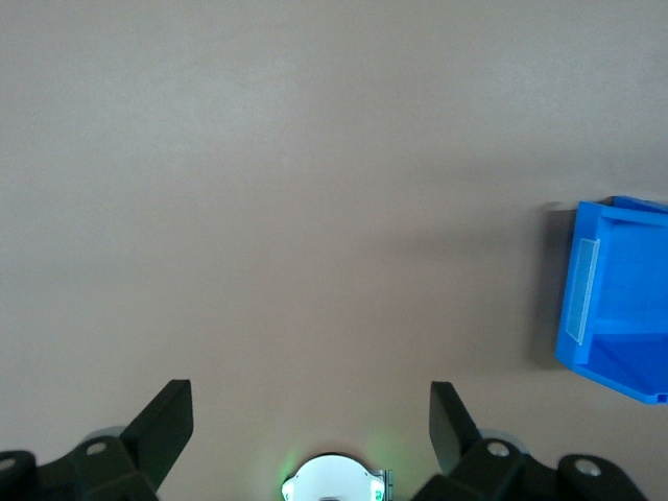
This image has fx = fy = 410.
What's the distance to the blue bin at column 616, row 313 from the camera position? About 62.2cm
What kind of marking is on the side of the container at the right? A pale, clear rectangular strip, like a label
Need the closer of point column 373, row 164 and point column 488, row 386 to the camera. Point column 373, row 164
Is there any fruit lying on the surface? No, there isn't.
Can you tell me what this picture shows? A mostly bare, pale greyish surface with an empty blue plastic bin at the right edge, and two black gripper fingers and a rounded white device with a green glow along the bottom.
